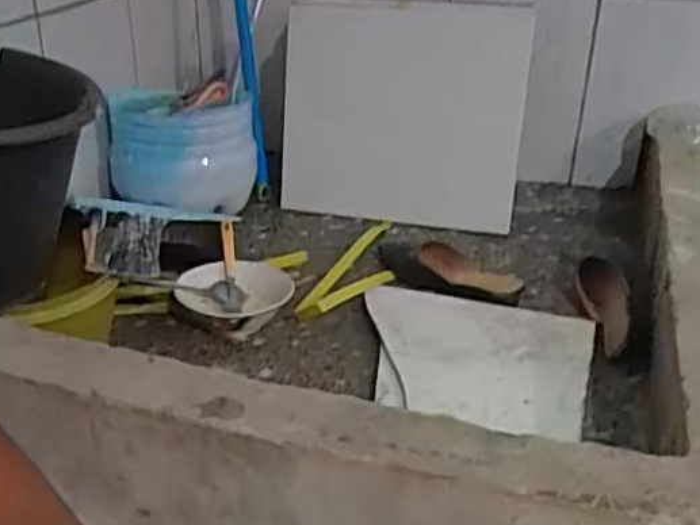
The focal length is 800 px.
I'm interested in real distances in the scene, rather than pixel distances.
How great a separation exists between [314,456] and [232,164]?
650 millimetres

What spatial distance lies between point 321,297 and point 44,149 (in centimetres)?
47.8

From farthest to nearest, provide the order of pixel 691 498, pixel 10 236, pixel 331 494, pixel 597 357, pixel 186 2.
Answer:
1. pixel 186 2
2. pixel 597 357
3. pixel 10 236
4. pixel 331 494
5. pixel 691 498

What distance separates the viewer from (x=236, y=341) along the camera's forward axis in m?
1.004

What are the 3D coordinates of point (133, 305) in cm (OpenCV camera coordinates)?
(-28.7, 5.7, 104.1)

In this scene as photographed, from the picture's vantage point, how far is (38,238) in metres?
0.780

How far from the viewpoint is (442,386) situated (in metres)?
0.903

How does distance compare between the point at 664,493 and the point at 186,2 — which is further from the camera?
the point at 186,2

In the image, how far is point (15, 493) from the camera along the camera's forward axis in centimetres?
36.4

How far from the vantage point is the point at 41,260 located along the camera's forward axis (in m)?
0.790

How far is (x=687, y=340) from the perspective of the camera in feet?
2.683

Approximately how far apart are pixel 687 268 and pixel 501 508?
1.517 ft

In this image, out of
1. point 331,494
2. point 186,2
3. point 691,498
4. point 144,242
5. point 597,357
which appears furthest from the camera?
point 186,2

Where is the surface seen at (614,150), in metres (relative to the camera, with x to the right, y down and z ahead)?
(0.469, -0.198, 1.451)

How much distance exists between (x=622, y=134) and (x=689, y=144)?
140 mm

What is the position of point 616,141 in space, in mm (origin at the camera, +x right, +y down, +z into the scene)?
(475, -216, 1456)

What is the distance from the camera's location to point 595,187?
1.505m

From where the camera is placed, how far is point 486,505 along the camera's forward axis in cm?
63.5

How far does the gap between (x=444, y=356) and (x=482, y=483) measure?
1.099ft

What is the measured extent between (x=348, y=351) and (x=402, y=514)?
34.3 cm

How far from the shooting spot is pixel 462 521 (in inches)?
25.56

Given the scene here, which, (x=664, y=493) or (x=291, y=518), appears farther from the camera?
(x=291, y=518)
